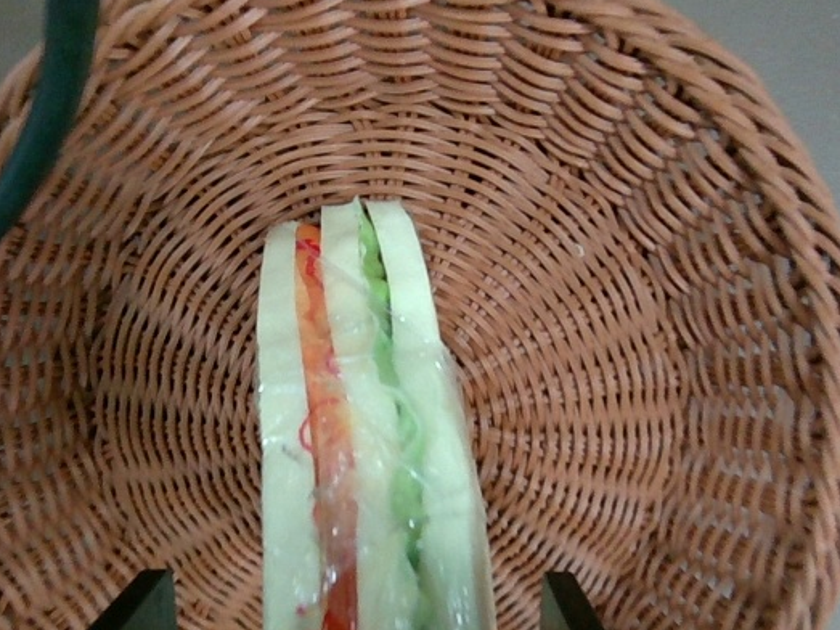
1. Sideways move to line up with the basket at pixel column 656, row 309, please.
right by 9.8 cm
2. What's the remaining forward stroke to the basket?
approximately 6.3 cm
3. Teleop check: in the wrist view, should I jog up or down to line up with the basket, and how far?
up by 6.8 cm
